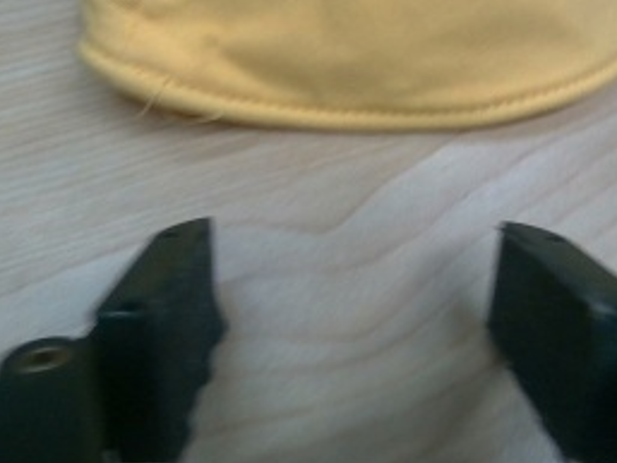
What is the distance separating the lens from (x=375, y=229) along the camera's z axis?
11.9 cm

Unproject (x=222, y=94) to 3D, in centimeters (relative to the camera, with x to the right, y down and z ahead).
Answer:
(-2.0, -3.1, 12.0)

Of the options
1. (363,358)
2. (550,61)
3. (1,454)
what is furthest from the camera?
(550,61)

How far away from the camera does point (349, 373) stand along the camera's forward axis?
0.104 meters

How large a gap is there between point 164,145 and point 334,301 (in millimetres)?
57

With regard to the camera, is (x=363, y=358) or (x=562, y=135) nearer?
(x=363, y=358)

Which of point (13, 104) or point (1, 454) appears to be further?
point (13, 104)

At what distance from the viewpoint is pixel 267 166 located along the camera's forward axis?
0.126 metres

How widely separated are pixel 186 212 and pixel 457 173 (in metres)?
0.065

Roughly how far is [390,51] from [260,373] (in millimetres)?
75

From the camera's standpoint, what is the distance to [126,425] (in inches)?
2.66

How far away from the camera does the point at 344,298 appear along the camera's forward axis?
0.111 m

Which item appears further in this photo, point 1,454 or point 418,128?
point 418,128

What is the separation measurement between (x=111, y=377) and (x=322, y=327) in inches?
1.99

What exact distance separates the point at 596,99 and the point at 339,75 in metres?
0.070

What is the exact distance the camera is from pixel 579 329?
0.069 meters

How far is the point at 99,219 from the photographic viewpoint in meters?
0.119

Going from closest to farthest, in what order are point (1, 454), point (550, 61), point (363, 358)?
point (1, 454)
point (363, 358)
point (550, 61)

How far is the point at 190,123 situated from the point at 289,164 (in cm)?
2.8

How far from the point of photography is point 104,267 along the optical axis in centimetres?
11.4

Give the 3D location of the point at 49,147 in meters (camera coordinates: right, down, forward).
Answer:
(-0.064, -0.021, 0.128)

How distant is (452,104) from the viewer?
0.125m

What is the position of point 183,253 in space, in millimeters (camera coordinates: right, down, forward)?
(-19, 3, 80)
